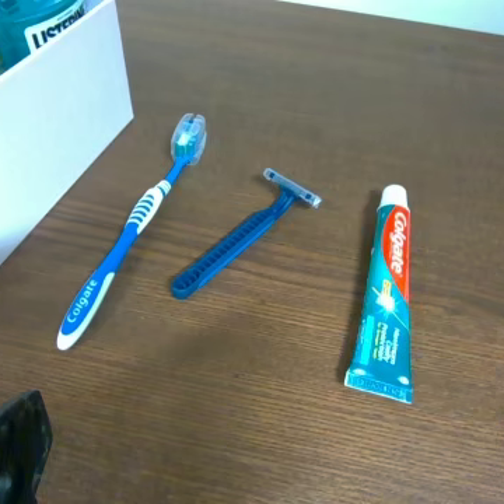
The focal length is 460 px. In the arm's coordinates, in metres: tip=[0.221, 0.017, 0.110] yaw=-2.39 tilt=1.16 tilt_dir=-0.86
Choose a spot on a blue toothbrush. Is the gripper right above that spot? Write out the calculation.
Blue toothbrush: pixel (189, 137)
Spot straight below the gripper: below the image
Gap right in the image ≈ -0.048 m
Gap up in the image ≈ 0.240 m
Image right, in the arm's axes = (cos(yaw), sin(yaw)) = (cos(-2.39), sin(-2.39)) = (-0.731, -0.683)
Image up, in the arm's axes = (-sin(yaw), cos(yaw)) = (0.683, -0.731)
Move = gap right * image right + gap up * image up = -0.048 * (-0.731, -0.683) + 0.240 * (0.683, -0.731) = (0.199, -0.143) m
New position = tip + move = (0.221, 0.017) + (0.199, -0.143) = (0.420, -0.126) m
Distance to move = sqrt(0.199^2 + (-0.143)^2) = 0.245 m
Lined up (within 0.02 m)? 0.245 >= 0.02, so no
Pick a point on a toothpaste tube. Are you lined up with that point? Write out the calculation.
Toothpaste tube: pixel (378, 375)
Spot straight below the gripper: below the image
Gap right in the image ≈ 0.066 m
Gap up in the image ≈ 0.068 m
Image right, in the arm's axes = (cos(yaw), sin(yaw)) = (cos(-2.39), sin(-2.39)) = (-0.731, -0.683)
Image up, in the arm's axes = (-sin(yaw), cos(yaw)) = (0.683, -0.731)
Move = gap right * image right + gap up * image up = 0.066 * (-0.731, -0.683) + 0.068 * (0.683, -0.731) = (-0.002, -0.095) m
New position = tip + move = (0.221, 0.017) + (-0.002, -0.095) = (0.219, -0.078) m
Distance to move = sqrt((-0.002)^2 + (-0.095)^2) = 0.095 m
Lined up (within 0.02 m)? 0.095 >= 0.02, so no
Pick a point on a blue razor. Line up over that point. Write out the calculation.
Blue razor: pixel (261, 221)
Spot straight below the gripper: below the image
Gap right in the image ≈ 0.005 m
Gap up in the image ≈ 0.174 m
Image right, in the arm's axes = (cos(yaw), sin(yaw)) = (cos(-2.39), sin(-2.39)) = (-0.731, -0.683)
Image up, in the arm's axes = (-sin(yaw), cos(yaw)) = (0.683, -0.731)
Move = gap right * image right + gap up * image up = 0.005 * (-0.731, -0.683) + 0.174 * (0.683, -0.731) = (0.115, -0.131) m
New position = tip + move = (0.221, 0.017) + (0.115, -0.131) = (0.336, -0.114) m
Distance to move = sqrt(0.115^2 + (-0.131)^2) = 0.174 m
Lined up already (within 0.02 m)? 0.174 >= 0.02, so no
